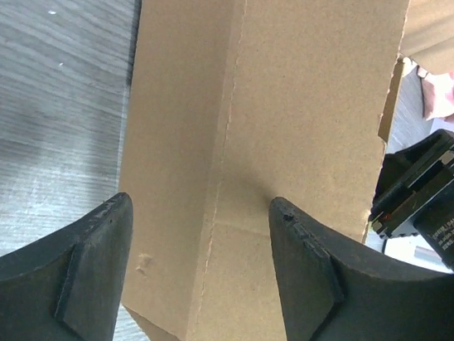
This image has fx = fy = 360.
Input: How far away from the fingertips is the box located at (271, 41)?
Output: 2.8 inches.
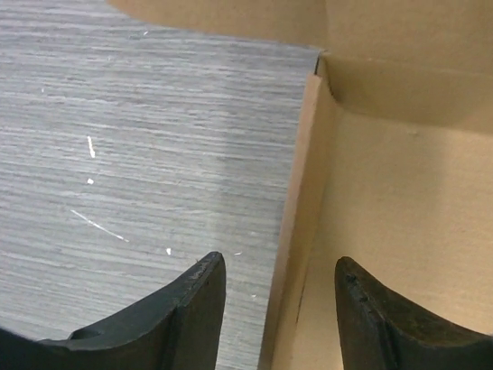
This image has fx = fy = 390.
Input: How far away from the fingertips is the box located at (479, 180)?
Output: 3.7 inches.
